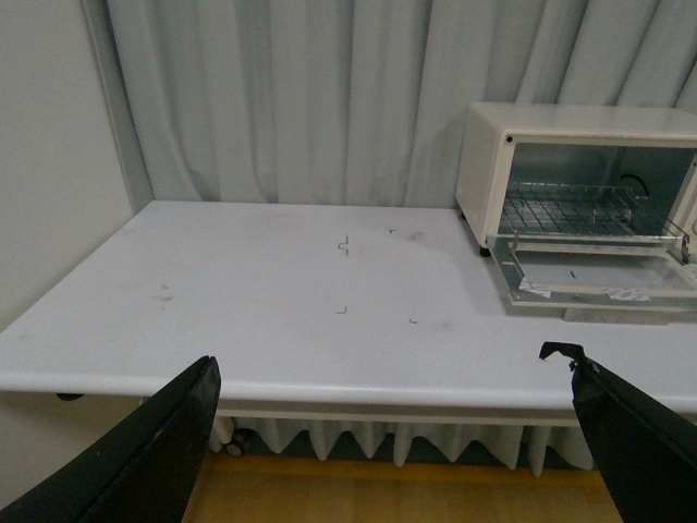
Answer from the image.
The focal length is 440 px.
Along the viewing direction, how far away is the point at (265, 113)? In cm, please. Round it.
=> Somewhere near 74 centimetres.
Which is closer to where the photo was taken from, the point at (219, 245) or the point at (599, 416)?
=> Going with the point at (599, 416).
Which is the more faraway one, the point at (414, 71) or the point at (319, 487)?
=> That's the point at (319, 487).
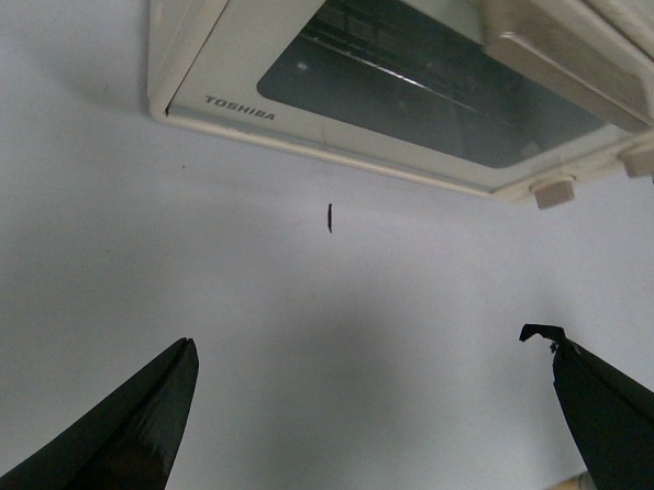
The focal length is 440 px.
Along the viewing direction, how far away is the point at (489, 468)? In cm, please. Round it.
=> Somewhere near 35 centimetres.
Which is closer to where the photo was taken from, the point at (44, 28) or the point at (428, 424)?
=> Going with the point at (44, 28).
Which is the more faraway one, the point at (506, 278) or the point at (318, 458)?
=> That's the point at (506, 278).
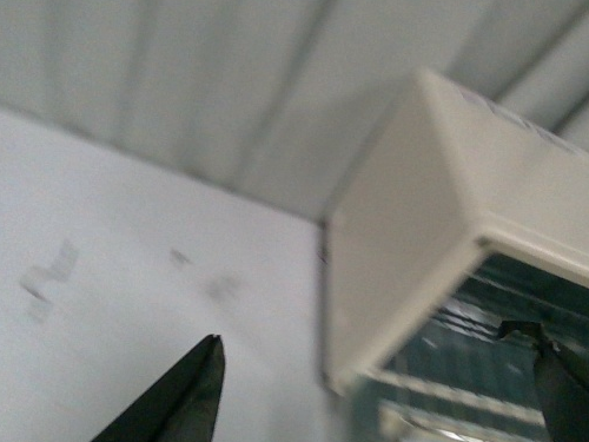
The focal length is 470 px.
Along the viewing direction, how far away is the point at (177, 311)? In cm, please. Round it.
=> Somewhere near 37 centimetres.
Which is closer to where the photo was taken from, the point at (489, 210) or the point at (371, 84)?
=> Going with the point at (489, 210).
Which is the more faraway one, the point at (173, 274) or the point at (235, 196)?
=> That's the point at (235, 196).
